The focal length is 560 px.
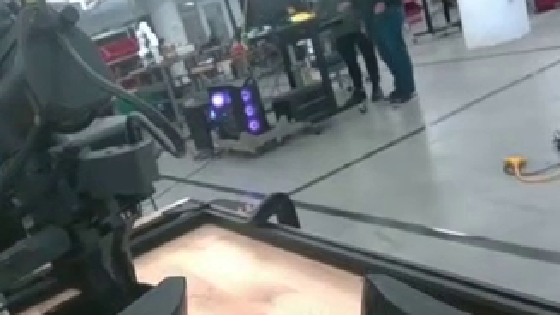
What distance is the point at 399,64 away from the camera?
4767 mm

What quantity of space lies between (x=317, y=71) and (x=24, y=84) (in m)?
4.840

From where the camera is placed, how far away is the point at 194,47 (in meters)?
5.184

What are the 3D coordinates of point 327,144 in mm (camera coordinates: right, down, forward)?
(364, -95, 4485)

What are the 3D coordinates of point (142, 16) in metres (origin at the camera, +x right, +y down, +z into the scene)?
(-1.266, -1.291, 5.084)

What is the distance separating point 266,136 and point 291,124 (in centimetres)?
28.1

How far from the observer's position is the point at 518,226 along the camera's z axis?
244.1 cm

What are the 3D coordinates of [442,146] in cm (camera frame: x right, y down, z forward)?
(103.7, -6.5, 373.1)

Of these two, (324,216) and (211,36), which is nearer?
(324,216)

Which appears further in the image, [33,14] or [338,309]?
[338,309]

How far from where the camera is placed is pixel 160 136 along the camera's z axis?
0.421 metres

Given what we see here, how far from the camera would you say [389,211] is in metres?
2.953

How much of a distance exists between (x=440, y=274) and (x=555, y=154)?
2900mm

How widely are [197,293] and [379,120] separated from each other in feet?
14.206

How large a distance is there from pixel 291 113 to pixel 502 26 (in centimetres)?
212.5

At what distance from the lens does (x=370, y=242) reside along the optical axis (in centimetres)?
265.6

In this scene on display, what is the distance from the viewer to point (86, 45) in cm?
38.2

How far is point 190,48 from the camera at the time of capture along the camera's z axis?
518.3 cm

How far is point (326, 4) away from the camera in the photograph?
4.746 metres

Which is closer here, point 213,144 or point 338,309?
point 338,309

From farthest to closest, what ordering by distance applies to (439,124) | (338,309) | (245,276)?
(439,124) > (245,276) > (338,309)

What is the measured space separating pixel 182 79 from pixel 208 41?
424 mm

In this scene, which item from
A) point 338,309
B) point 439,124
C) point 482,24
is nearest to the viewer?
point 338,309
